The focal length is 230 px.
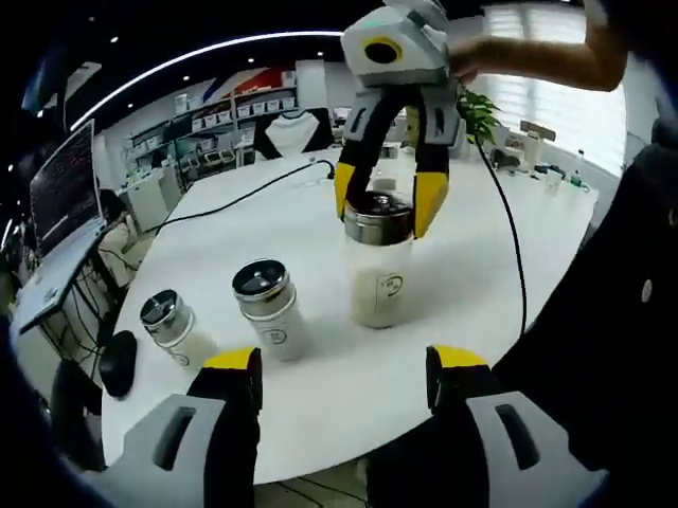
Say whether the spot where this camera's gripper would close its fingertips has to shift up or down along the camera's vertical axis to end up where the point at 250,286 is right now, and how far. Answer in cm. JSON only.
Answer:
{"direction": "up", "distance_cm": 2.7}

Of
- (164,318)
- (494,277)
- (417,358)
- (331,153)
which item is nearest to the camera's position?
(164,318)

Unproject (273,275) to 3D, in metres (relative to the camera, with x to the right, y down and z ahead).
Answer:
(-0.051, 0.017, 0.150)

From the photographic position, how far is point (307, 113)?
111.8 centimetres

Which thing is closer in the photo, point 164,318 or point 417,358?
point 164,318

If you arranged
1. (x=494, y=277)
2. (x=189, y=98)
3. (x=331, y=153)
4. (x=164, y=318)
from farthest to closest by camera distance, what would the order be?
1. (x=189, y=98)
2. (x=331, y=153)
3. (x=494, y=277)
4. (x=164, y=318)

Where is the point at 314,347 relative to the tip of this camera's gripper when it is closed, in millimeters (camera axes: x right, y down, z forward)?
(-28, 40, 72)

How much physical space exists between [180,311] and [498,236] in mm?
451

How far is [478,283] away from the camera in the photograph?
0.246 meters

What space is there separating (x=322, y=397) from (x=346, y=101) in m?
5.722

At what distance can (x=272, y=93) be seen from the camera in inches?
148.77

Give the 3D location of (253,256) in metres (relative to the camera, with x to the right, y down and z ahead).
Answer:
(-0.144, 0.007, 0.326)

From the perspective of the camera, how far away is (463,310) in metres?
0.215

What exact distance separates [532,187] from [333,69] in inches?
215.18

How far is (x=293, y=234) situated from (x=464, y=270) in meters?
0.274

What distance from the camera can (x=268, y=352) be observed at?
0.191 m

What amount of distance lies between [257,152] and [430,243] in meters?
1.181

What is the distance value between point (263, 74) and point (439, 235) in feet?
17.879

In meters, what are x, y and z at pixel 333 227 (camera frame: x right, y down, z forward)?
(-0.023, -0.043, 0.386)

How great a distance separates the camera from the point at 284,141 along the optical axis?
113.6 centimetres

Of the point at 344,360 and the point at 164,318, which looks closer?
the point at 164,318

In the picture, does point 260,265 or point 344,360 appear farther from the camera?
point 344,360

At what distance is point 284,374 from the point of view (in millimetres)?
173

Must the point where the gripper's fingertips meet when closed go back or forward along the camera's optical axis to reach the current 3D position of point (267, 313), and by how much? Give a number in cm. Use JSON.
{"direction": "forward", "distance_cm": 2.1}

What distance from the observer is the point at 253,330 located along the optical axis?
213mm

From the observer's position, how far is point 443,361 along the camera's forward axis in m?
0.087

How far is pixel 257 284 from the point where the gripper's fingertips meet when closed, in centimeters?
6.8
